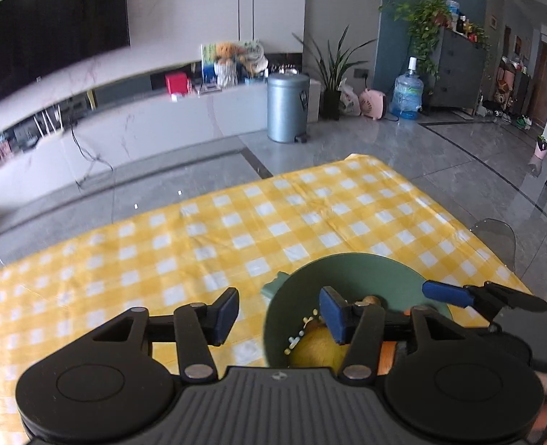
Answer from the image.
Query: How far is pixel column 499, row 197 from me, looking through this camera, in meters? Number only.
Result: 1.28
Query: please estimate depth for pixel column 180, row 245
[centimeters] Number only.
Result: 41
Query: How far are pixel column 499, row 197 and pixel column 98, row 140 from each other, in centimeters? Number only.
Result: 248
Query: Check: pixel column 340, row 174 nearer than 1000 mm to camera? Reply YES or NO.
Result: YES
